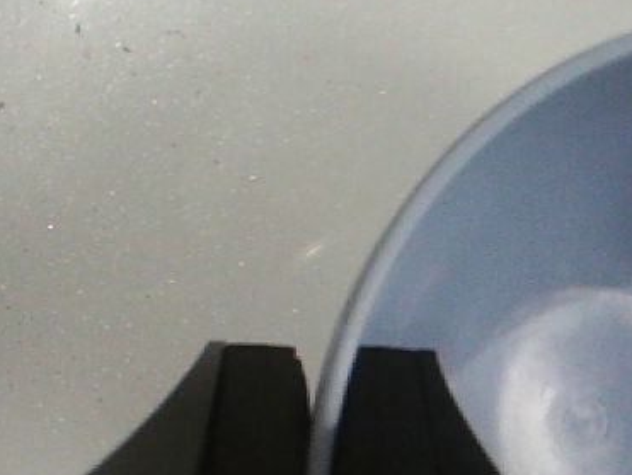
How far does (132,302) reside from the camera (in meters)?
0.211

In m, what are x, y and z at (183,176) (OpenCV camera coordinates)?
(-0.034, -0.016, 0.215)

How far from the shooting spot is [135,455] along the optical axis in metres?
0.087

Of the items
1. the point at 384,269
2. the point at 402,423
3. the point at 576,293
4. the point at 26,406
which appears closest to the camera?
the point at 402,423

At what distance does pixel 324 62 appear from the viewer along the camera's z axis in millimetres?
223

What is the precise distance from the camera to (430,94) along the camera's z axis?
22.6cm

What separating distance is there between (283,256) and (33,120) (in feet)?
0.236

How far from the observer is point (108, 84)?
0.705 ft

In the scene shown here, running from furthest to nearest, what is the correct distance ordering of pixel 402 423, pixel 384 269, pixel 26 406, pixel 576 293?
pixel 26 406
pixel 576 293
pixel 384 269
pixel 402 423

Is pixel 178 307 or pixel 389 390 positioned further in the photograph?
pixel 178 307

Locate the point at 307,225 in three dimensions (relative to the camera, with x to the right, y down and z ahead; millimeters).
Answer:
(-2, -3, 219)

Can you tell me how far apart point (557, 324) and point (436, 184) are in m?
0.046

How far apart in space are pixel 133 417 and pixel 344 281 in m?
0.063

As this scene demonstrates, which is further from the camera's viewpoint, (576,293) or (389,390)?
(576,293)

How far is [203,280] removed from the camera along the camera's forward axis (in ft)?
0.702

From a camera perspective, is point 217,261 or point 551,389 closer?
point 551,389

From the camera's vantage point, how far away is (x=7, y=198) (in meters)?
0.209

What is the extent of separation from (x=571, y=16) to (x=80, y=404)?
0.168 meters

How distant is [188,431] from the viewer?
0.092 meters

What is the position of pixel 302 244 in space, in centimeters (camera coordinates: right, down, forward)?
(-0.4, 0.2, 21.8)

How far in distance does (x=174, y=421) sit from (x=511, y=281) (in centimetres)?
8.0

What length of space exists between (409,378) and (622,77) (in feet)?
0.200

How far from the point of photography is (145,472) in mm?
83
